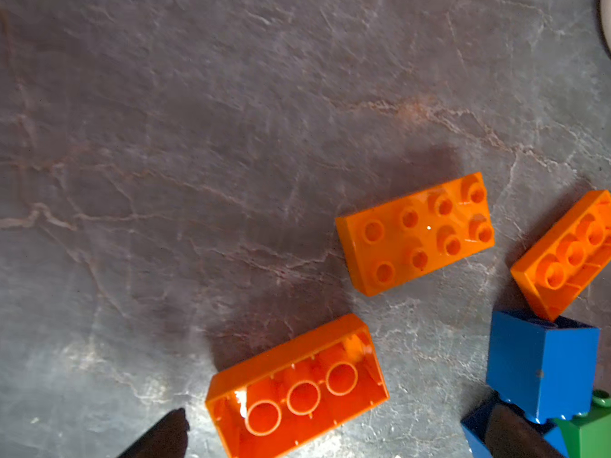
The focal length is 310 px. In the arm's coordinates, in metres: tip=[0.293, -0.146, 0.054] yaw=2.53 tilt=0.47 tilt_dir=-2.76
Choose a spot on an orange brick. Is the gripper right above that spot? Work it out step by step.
Orange brick: at (303, 387)
Spot straight below the gripper: (316, 384)
Offset right in the picture ≈ -0.005 m
Offset up in the picture ≈ -0.002 m
Picture right, in the arm's axes = (cos(yaw), sin(yaw)) = (cos(2.53), sin(2.53)) = (-0.819, 0.574)
Picture up, in the arm's axes = (-sin(yaw), cos(yaw)) = (-0.574, -0.819)
Move = offset right · picture right + offset up · picture up = -0.005 · (-0.819, 0.574) + (-0.002) · (-0.574, -0.819) = (0.005, -0.001) m
New position = tip + move = (0.293, -0.146) + (0.005, -0.001) = (0.298, -0.147) m
Length of the move = √(0.005² + (-0.001)²) = 0.005 m
Lined up (within 0.02 m)? 0.005 < 0.02, so yes
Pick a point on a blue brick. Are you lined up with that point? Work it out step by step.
Blue brick: at (541, 353)
Spot straight below the gripper: (316, 384)
Offset right in the picture ≈ 0.100 m
Offset up in the picture ≈ 0.004 m
Picture right, in the arm's axes = (cos(yaw), sin(yaw)) = (cos(2.53), sin(2.53)) = (-0.819, 0.574)
Picture up, in the arm's axes = (-sin(yaw), cos(yaw)) = (-0.574, -0.819)
Move = offset right · picture right + offset up · picture up = 0.100 · (-0.819, 0.574) + 0.004 · (-0.574, -0.819) = (-0.084, 0.054) m
New position = tip + move = (0.293, -0.146) + (-0.084, 0.054) = (0.209, -0.092) m
Length of the move = √((-0.084)² + 0.054²) = 0.100 m
Lined up (within 0.02 m)? 0.100 ≥ 0.02, so no
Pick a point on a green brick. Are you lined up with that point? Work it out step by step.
Green brick: at (596, 435)
Spot straight below the gripper: (316, 384)
Offset right in the picture ≈ 0.135 m
Offset up in the picture ≈ -0.037 m
Picture right, in the arm's axes = (cos(yaw), sin(yaw)) = (cos(2.53), sin(2.53)) = (-0.819, 0.574)
Picture up, in the arm's axes = (-sin(yaw), cos(yaw)) = (-0.574, -0.819)
Move = offset right · picture right + offset up · picture up = 0.135 · (-0.819, 0.574) + (-0.037) · (-0.574, -0.819) = (-0.089, 0.108) m
New position = tip + move = (0.293, -0.146) + (-0.089, 0.108) = (0.204, -0.038) m
Length of the move = √((-0.089)² + 0.108²) = 0.140 m
Lined up (within 0.02 m)? 0.140 ≥ 0.02, so no
